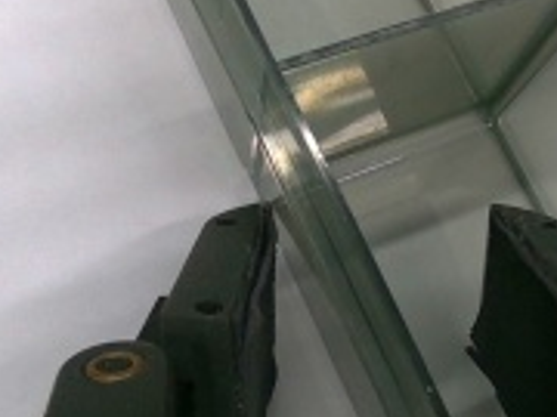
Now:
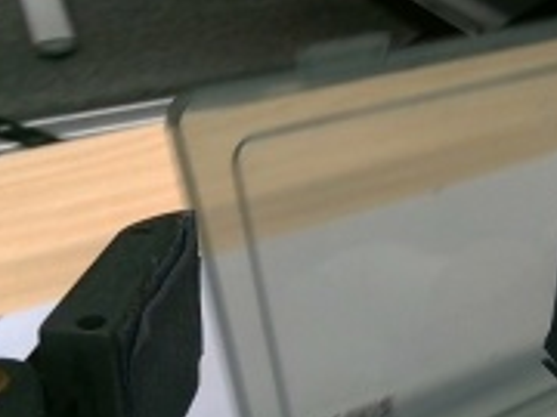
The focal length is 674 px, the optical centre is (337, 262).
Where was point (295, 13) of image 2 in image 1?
out of view
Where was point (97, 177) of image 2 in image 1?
out of view
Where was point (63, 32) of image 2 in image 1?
out of view
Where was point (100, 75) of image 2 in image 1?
out of view
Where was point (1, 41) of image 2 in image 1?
out of view
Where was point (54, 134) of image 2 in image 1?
out of view
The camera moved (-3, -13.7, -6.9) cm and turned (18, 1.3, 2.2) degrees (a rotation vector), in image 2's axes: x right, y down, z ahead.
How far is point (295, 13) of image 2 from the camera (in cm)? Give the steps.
In image 1: out of view, so can't triangulate
Estimated depth ~ 142.2 cm
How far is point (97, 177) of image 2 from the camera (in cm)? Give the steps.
In image 1: out of view, so can't triangulate
Estimated depth ~ 31.7 cm
